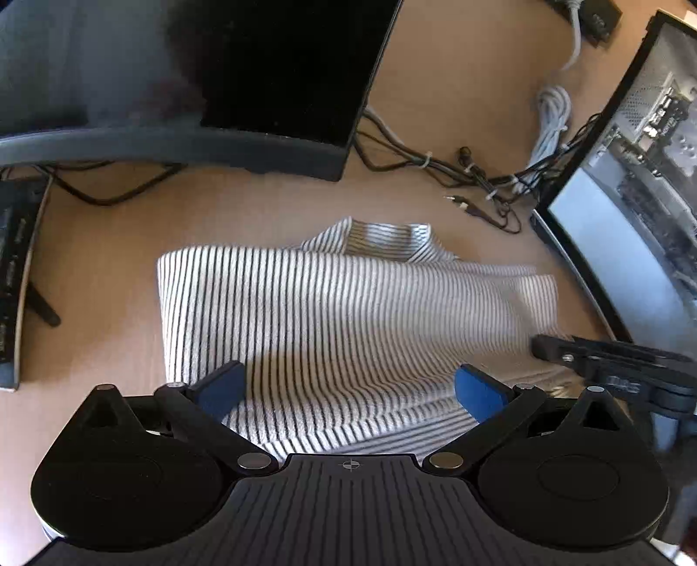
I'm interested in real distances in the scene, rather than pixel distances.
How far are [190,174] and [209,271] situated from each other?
0.149 meters

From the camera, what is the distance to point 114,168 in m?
0.226

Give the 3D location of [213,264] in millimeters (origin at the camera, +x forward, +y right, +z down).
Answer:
(159, -70, -12)

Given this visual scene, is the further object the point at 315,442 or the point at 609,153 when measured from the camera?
the point at 609,153

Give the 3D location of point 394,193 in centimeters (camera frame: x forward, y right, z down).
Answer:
(33.4, 4.8, -9.9)

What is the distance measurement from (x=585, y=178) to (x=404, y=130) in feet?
0.837

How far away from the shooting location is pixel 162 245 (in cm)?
20.1

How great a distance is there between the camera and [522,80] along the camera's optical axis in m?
0.320

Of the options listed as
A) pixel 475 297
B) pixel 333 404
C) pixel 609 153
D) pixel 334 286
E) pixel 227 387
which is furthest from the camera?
pixel 609 153

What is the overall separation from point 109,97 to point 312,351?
0.161 metres

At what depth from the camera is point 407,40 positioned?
275 millimetres

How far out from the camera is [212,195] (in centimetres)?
24.7

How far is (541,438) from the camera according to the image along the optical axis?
2.40 inches

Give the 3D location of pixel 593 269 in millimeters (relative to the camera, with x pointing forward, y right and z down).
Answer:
(333, 312, -22)

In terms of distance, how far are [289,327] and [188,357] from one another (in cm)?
5.3

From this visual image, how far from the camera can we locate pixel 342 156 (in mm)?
146

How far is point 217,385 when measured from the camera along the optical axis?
107 mm

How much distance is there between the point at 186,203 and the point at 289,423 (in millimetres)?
192

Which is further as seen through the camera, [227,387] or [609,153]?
[609,153]

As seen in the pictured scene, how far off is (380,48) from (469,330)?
172 mm

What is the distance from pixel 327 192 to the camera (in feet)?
0.978

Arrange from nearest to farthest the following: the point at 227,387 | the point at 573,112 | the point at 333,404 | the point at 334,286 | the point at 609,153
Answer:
1. the point at 227,387
2. the point at 333,404
3. the point at 334,286
4. the point at 609,153
5. the point at 573,112

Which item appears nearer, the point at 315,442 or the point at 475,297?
the point at 315,442
